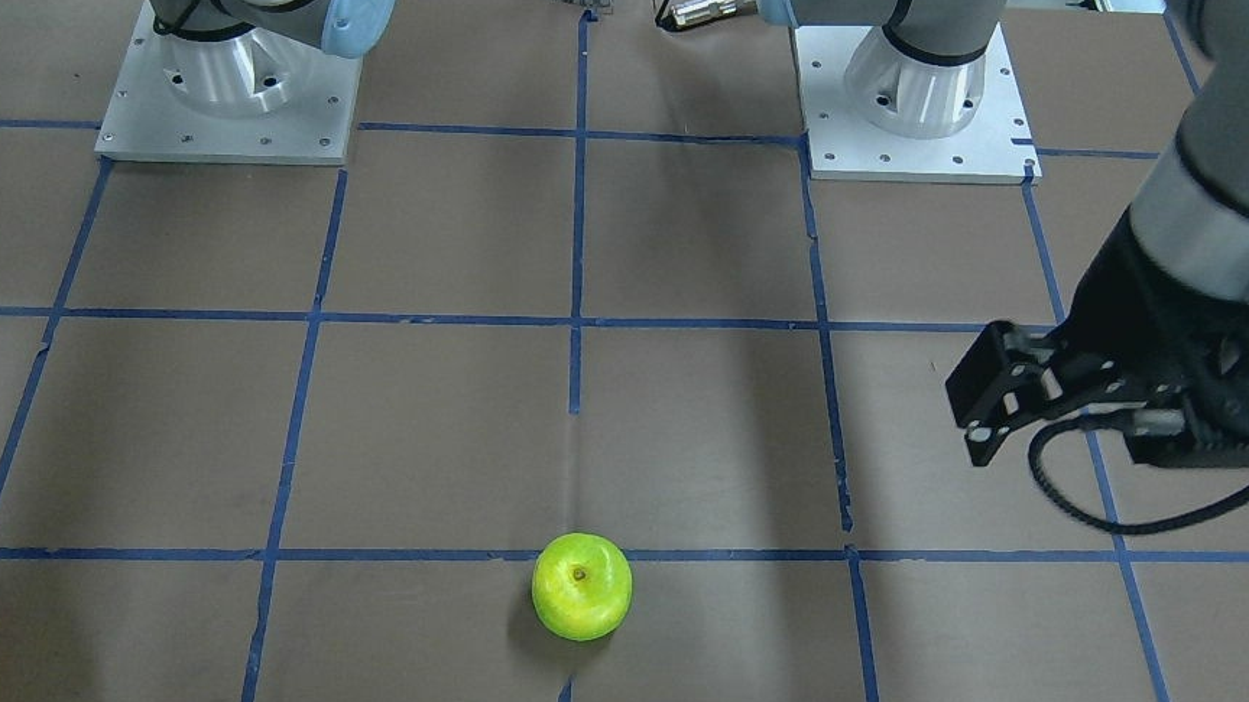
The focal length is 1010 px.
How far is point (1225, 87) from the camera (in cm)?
35.3
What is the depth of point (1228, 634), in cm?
84.5
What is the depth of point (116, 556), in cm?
83.2
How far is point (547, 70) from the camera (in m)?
1.142
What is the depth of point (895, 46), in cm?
104.1
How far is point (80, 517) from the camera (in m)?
0.849
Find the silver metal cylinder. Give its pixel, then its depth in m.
(722, 2), 1.179 m
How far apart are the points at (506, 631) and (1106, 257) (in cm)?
55.4
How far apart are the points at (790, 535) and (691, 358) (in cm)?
19.5
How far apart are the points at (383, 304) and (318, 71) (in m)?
0.310
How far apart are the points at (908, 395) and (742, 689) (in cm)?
32.5
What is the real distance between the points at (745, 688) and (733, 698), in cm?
1.2
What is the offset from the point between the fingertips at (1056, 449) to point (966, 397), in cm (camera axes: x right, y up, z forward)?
-6.6, 2.9, -5.1
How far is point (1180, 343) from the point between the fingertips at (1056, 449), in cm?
15.0
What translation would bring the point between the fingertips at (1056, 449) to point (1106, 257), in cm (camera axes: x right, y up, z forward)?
-2.9, 8.9, -12.6
